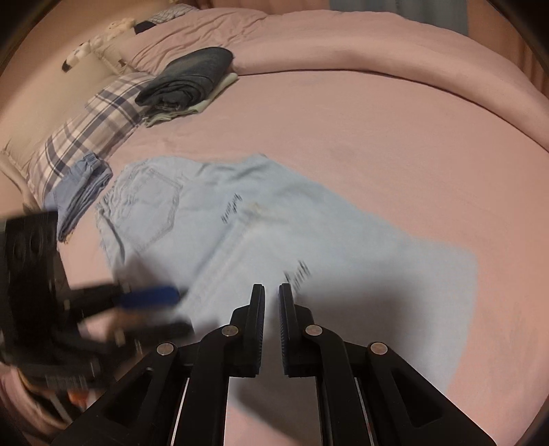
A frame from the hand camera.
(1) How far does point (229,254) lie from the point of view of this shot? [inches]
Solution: around 7.2 in
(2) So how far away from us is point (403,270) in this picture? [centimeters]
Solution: around 13.4 cm
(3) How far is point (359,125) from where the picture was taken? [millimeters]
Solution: around 243 mm
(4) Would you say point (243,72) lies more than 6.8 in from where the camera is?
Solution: yes
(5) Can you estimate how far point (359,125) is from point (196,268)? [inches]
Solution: around 10.3 in
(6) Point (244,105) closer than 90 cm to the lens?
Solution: yes
